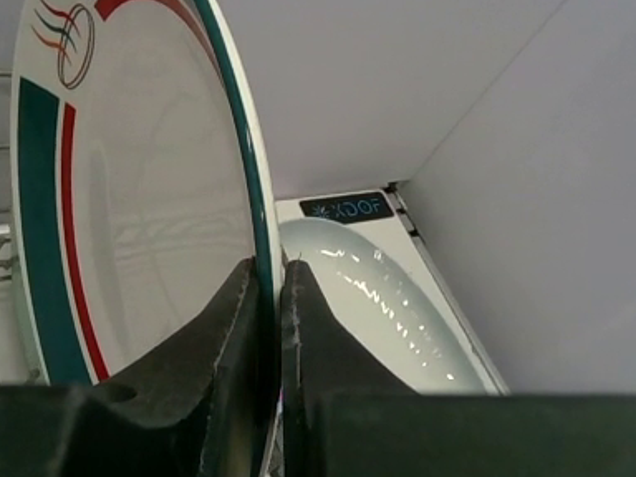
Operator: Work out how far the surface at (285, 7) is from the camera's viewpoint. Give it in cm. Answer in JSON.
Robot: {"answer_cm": 43.0}
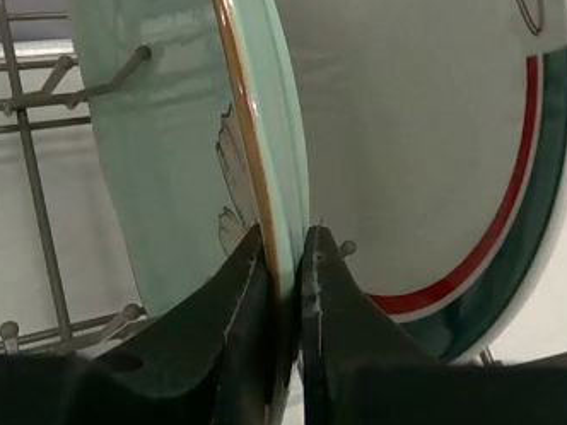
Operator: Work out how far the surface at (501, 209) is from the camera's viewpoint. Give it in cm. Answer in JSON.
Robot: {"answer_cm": 17.6}
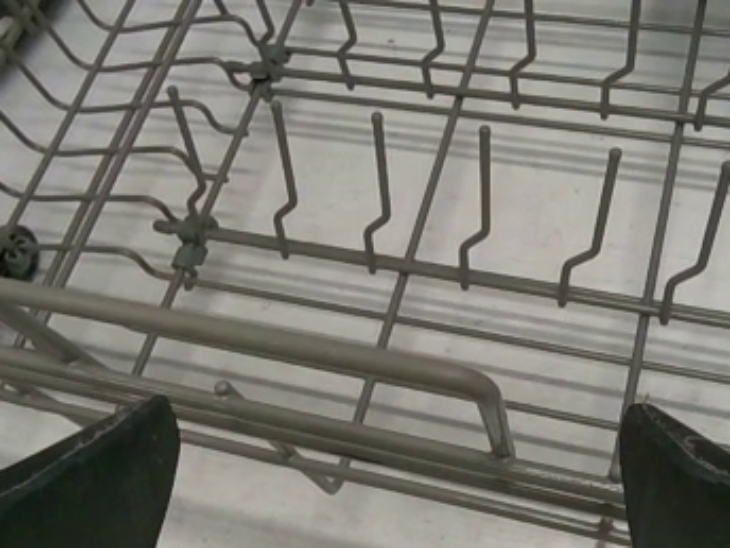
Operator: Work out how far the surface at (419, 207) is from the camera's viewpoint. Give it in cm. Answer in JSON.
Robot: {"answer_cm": 42.7}
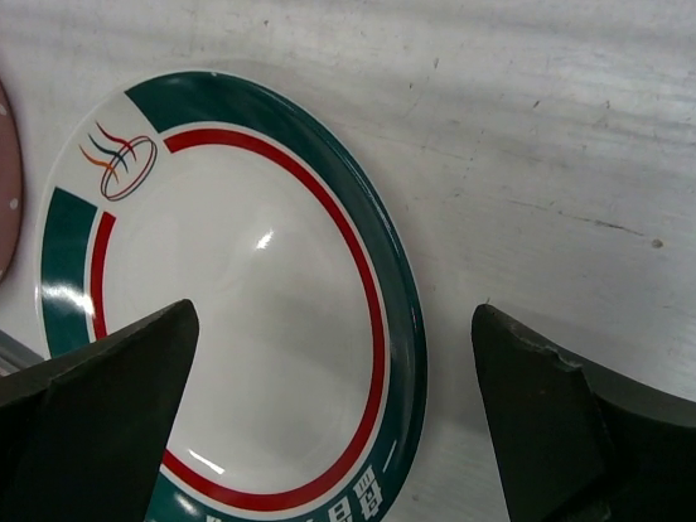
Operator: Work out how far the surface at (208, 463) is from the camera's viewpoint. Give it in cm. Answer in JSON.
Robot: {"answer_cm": 22.5}
